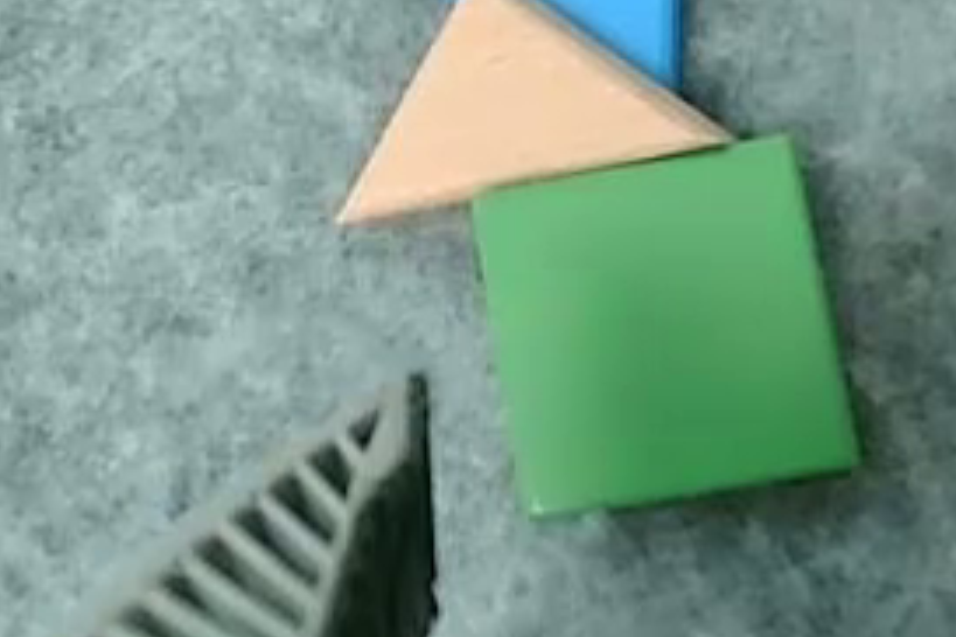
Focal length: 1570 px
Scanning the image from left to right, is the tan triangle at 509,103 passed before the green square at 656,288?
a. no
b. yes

b

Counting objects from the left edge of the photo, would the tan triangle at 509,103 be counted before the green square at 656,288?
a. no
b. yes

b

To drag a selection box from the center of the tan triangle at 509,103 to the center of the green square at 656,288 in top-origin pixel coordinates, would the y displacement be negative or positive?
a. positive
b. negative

a

